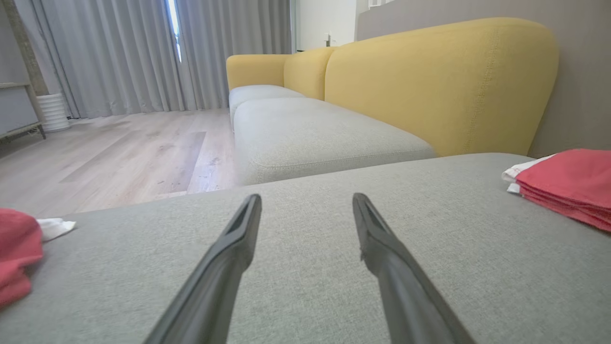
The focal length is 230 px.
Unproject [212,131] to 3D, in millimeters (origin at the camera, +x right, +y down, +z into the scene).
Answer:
(-875, -484, 2185)

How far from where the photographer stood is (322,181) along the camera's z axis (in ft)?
1.21

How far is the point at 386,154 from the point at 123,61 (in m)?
3.61

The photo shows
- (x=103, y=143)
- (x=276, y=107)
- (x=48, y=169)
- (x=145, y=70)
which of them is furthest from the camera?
(x=145, y=70)

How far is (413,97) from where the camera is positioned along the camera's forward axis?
0.80 m

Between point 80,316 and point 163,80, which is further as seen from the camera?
point 163,80

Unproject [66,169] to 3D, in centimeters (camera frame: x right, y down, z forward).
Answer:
(-148.7, -7.8, 138.1)

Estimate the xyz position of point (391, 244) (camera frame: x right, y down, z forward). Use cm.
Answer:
(2.7, 1.9, 7.3)

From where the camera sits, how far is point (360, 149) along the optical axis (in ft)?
2.00

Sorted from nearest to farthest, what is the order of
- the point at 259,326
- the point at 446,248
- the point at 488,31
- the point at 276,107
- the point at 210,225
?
the point at 259,326
the point at 446,248
the point at 210,225
the point at 488,31
the point at 276,107

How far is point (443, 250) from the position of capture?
21.6cm

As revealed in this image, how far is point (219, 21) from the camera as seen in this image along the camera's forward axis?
2.93m

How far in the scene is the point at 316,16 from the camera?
228.2 cm

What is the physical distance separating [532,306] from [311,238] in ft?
0.60

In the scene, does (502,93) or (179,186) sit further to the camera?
(179,186)

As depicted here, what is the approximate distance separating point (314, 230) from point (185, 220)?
15.5 centimetres

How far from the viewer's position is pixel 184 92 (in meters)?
3.14

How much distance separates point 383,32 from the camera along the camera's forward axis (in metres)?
1.40

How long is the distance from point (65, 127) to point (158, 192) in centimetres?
226.5

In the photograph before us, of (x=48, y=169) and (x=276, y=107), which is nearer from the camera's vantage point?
(x=276, y=107)

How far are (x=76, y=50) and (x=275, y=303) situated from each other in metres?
3.99

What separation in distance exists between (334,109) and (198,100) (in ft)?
9.21

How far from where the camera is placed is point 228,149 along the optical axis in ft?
5.59
